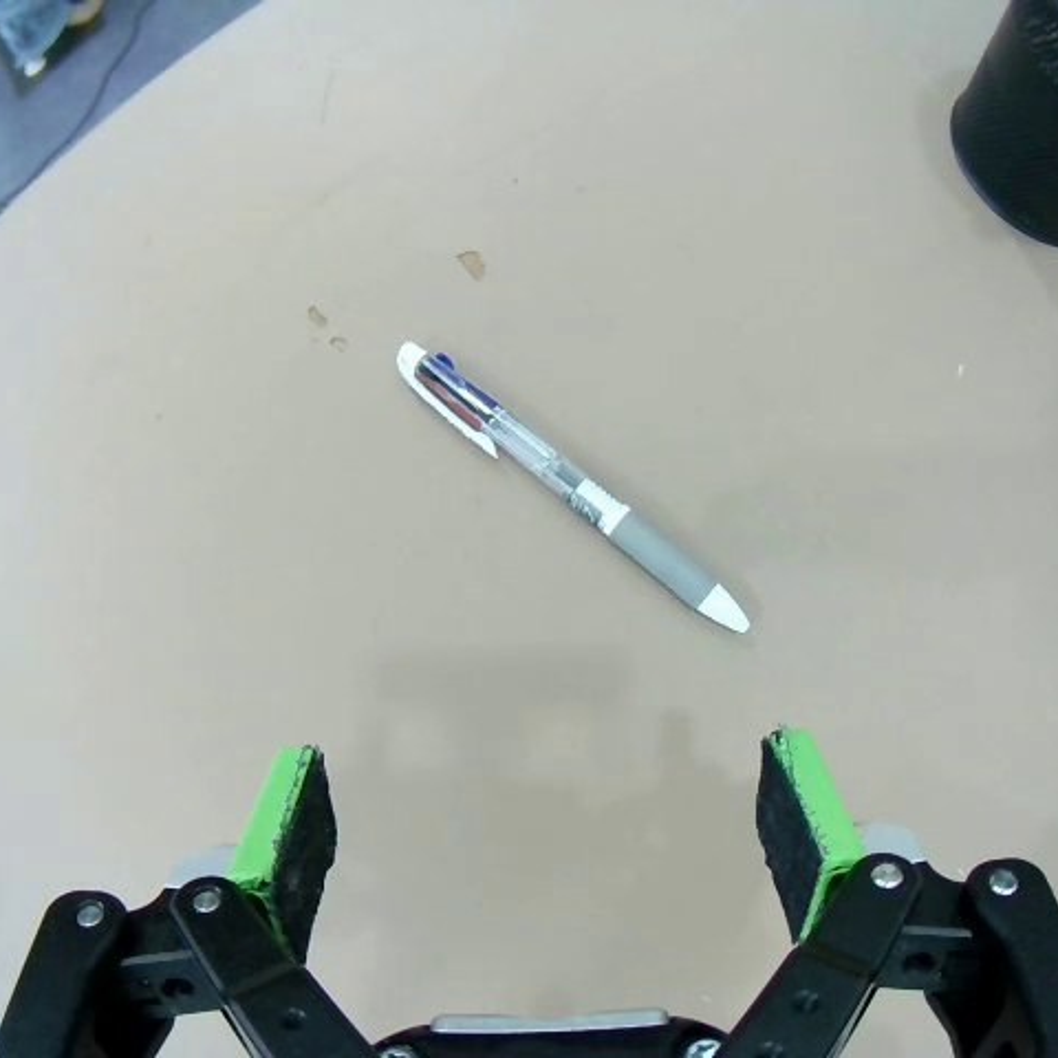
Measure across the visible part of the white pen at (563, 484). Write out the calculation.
Physical span: about 14.1 cm
Edge pixels: (401, 351), (741, 632)
Apparent span = sqrt((741 - 401)^2 + (632 - 351)^2) = 441 px
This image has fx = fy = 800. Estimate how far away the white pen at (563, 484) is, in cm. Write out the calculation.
Depth = focal length * physical span / apparent span = 800 * 14.1 / 441 = 25.6 cm
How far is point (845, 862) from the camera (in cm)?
10.1
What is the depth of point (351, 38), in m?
0.283
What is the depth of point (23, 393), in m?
0.287
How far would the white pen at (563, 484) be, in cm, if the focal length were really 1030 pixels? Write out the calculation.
Depth = focal length * physical span / apparent span = 1030 * 14.1 / 441 = 32.9 cm
